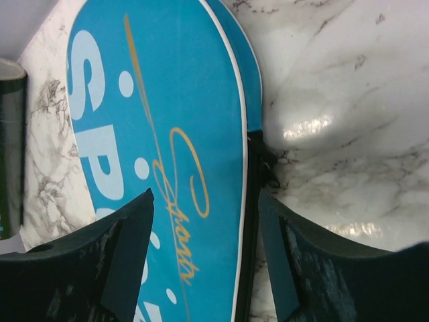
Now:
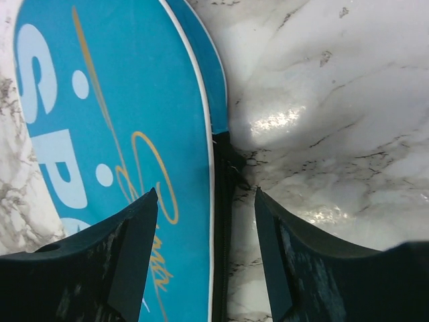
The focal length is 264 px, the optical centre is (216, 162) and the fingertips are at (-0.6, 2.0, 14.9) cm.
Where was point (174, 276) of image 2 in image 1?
[200, 270]
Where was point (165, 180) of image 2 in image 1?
[199, 174]
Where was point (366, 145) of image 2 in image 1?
[398, 145]
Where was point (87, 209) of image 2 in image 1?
[123, 200]
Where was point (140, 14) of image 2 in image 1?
[186, 20]
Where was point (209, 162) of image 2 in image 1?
[243, 158]
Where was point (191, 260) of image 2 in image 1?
[218, 254]
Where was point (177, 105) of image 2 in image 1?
[216, 103]
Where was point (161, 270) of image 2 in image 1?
[187, 264]
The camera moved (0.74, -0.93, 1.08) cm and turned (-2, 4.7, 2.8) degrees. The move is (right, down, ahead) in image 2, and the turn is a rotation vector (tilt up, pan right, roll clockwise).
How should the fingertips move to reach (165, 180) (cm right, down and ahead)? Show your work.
Match in image 1: (199, 174)
Lens distortion: small
With the camera's turn undone = (199, 174) rotated by (2, -4.7, -2.8) degrees = (178, 166)
Parallax in y = 166 - 180 = -14 px
Pixels from centre = 166 - 162 = 4 px
Depth = (focal length · move down - pixels from centre · move ahead) / parallax = (264 · (-0.93) - 4 · 1.08) / (-14) = (-245.52 - 4.32) / (-14) = -249.84 / (-14) = 17.8 cm
Right of the camera = (x - centre x) · depth / focal length = (165 - 216) · 17.8 / 264 = -3.4 cm
Down from the camera = (y - centre y) · depth / focal length = (180 - 162) · 17.8 / 264 = 1.2 cm
From the fingertips = (right, down, depth) - fingertips = (-3.4, 1.2, 17.8) - (-0.6, 2.0, 14.9) = (-2.8, -0.8, 2.9) cm
If I closed now, would that point be between the fingertips? no
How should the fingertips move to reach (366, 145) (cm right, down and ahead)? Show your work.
Match in image 1: (398, 145)
Lens distortion: small
With the camera's turn undone = (398, 145) rotated by (2, -4.7, -2.8) degrees = (367, 129)
Parallax in y = 129 - 145 = -16 px
Pixels from centre = 129 - 162 = -33 px
Depth = (focal length · move down - pixels from centre · move ahead) / parallax = (264 · (-0.93) - (-33) · 1.08) / (-16) = (-245.52 - (-35.64)) / (-16) = -209.88 / (-16) = 13.1 cm
Right of the camera = (x - centre x) · depth / focal length = (366 - 216) · 13.1 / 264 = 7.4 cm
Down from the camera = (y - centre y) · depth / focal length = (145 - 162) · 13.1 / 264 = -0.8 cm
From the fingertips = (right, down, depth) - fingertips = (7.4, -0.8, 13.1) - (-0.6, 2.0, 14.9) = (8.0, -2.8, -1.8) cm
If I closed now, would that point be between the fingertips? no
